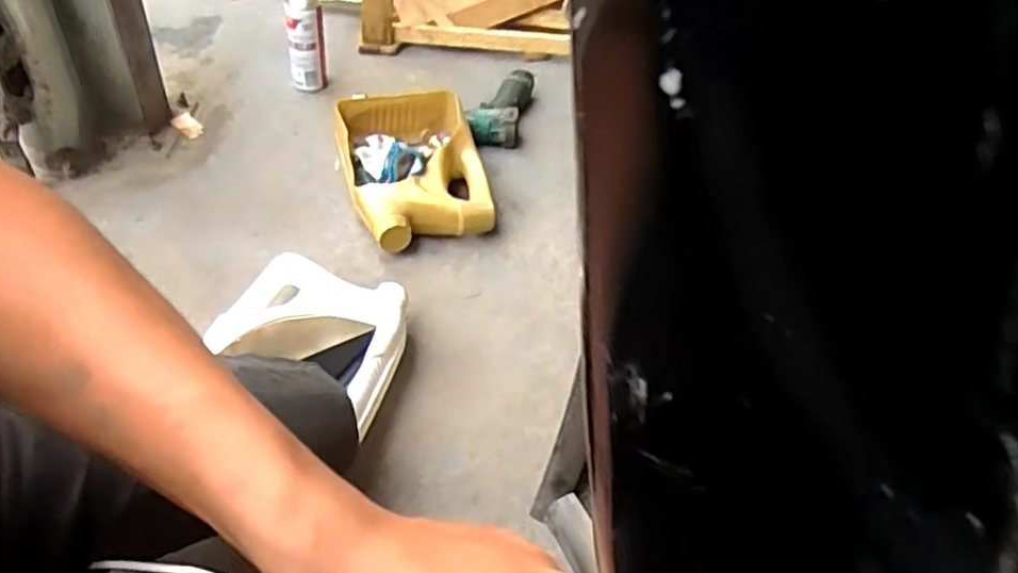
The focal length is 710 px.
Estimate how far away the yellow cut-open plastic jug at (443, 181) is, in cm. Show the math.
Opposite edges: (364, 95), (399, 253)
True size ~ 25.9 cm
Size in pixels = sqrt((399 - 364)**2 + (253 - 95)**2) = 162 px
Distance = focal length * true size / size in pixels = 710 * 25.9 / 162 = 113.5 cm
